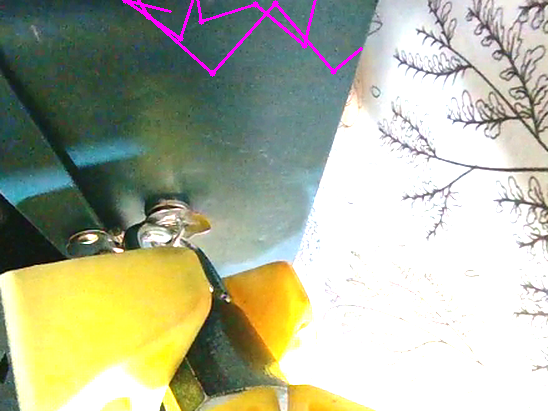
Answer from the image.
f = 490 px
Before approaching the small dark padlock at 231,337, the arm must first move 1.1 centimetres to the left and 0.9 centimetres up.
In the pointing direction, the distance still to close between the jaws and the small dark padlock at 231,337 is 1.1 centimetres.
